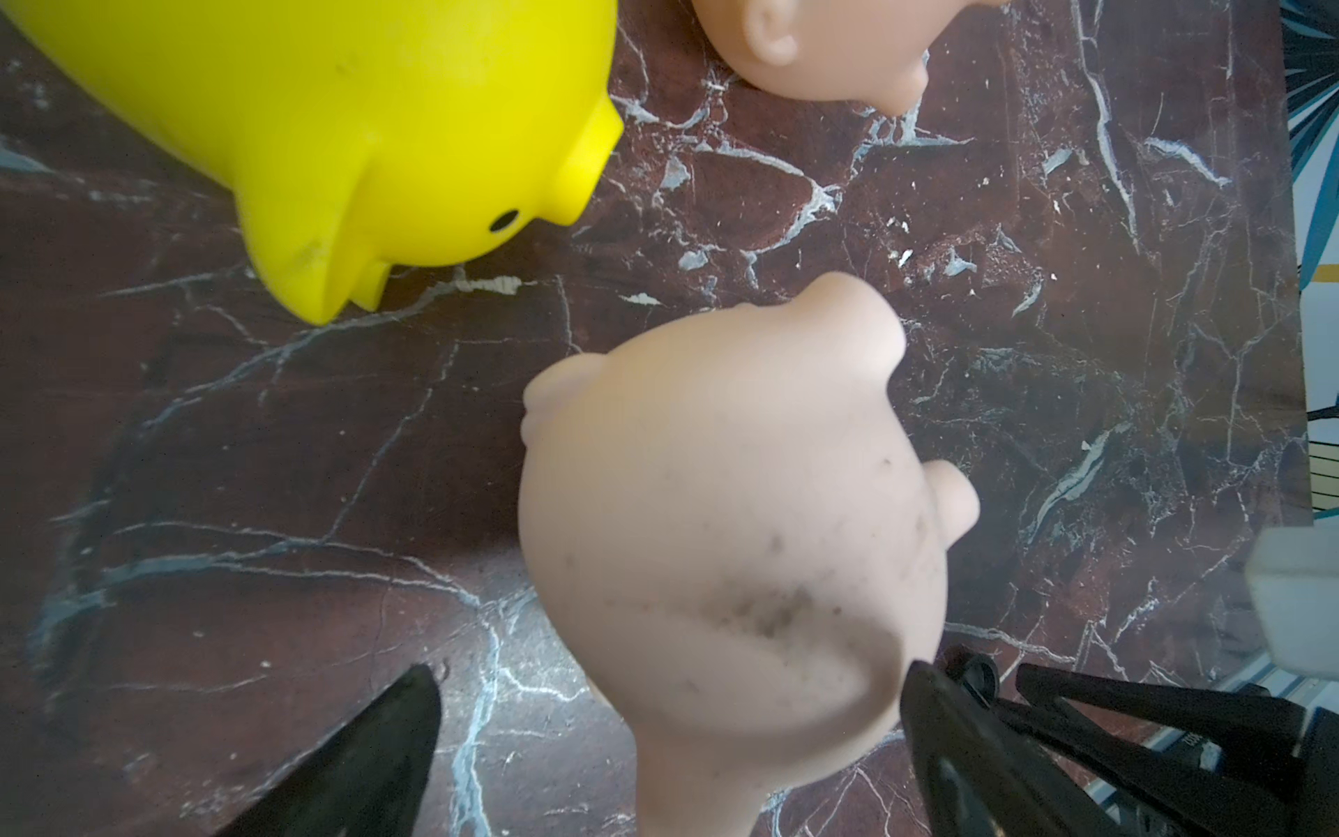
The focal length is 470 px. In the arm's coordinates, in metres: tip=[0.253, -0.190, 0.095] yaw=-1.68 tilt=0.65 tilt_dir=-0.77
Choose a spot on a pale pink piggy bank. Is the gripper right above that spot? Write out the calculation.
Pale pink piggy bank: at (820, 50)
Spot straight below the gripper: (572, 573)
Error right in the picture: about 0.065 m
Error up in the picture: about 0.161 m
Picture right, in the arm's axes = (cos(yaw), sin(yaw)) = (cos(-1.68), sin(-1.68)) = (-0.109, -0.994)
Picture up, in the arm's axes = (-sin(yaw), cos(yaw)) = (0.994, -0.109)
Move = error right * picture right + error up * picture up = 0.065 * (-0.109, -0.994) + 0.161 * (0.994, -0.109) = (0.153, -0.082) m
Goal = tip + move = (0.253, -0.190) + (0.153, -0.082) = (0.406, -0.272) m
Distance to move = sqrt(0.153^2 + (-0.082)^2) = 0.174 m
Lined up (within 0.02 m)? 0.174 >= 0.02, so no
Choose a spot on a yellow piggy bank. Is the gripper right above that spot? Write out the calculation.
Yellow piggy bank: at (392, 126)
Spot straight below the gripper: (572, 573)
Error right in the picture: about -0.050 m
Error up in the picture: about 0.095 m
Picture right, in the arm's axes = (cos(yaw), sin(yaw)) = (cos(-1.68), sin(-1.68)) = (-0.109, -0.994)
Picture up, in the arm's axes = (-sin(yaw), cos(yaw)) = (0.994, -0.109)
Move = error right * picture right + error up * picture up = -0.050 * (-0.109, -0.994) + 0.095 * (0.994, -0.109) = (0.100, 0.039) m
Goal = tip + move = (0.253, -0.190) + (0.100, 0.039) = (0.353, -0.151) m
Distance to move = sqrt(0.100^2 + 0.039^2) = 0.107 m
Lined up (within 0.02 m)? 0.107 >= 0.02, so no
